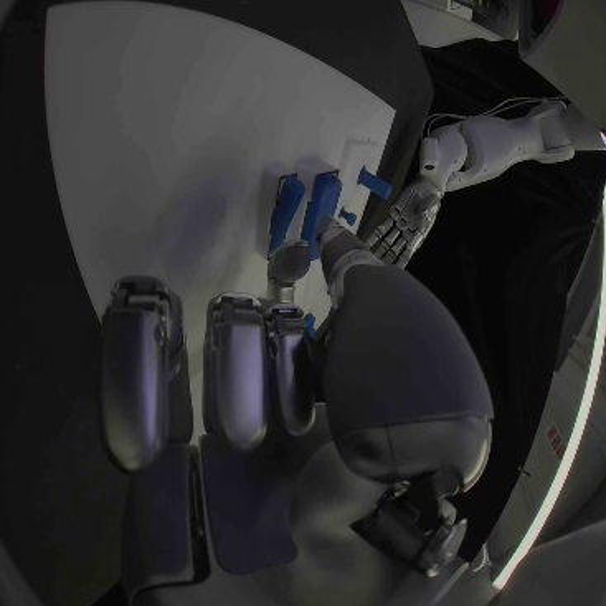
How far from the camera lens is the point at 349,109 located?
0.575 feet

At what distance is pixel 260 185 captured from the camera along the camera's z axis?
135 millimetres

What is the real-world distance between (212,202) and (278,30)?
87 millimetres

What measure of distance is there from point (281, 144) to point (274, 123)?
0.58 inches

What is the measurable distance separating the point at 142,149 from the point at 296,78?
0.10 metres

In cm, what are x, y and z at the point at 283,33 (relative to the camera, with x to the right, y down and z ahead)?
(-1.2, -11.9, 8.7)

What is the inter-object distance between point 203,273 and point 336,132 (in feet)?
0.49

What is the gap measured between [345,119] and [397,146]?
0.27m

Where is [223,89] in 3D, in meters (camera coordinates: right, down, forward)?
(-0.039, -0.080, 0.082)

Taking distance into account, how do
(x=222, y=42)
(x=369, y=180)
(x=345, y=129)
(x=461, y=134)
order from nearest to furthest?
(x=222, y=42) < (x=345, y=129) < (x=369, y=180) < (x=461, y=134)

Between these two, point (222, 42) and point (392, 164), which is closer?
point (222, 42)

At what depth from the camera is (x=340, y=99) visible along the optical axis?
0.16m

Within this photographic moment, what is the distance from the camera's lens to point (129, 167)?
0.07m

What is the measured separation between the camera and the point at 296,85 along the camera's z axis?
11.5 centimetres

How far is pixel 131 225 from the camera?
7.9 cm

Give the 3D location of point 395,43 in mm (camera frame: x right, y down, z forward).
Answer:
(112, -250, 180)

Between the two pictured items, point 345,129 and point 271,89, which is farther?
point 345,129

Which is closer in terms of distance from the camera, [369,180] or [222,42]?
[222,42]

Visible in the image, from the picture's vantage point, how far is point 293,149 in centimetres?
14.4

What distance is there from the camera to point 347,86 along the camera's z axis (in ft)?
0.51

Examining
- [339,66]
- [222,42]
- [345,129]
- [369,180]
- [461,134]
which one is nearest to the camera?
[222,42]

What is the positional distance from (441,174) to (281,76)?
427 mm

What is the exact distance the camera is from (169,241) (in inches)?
3.95
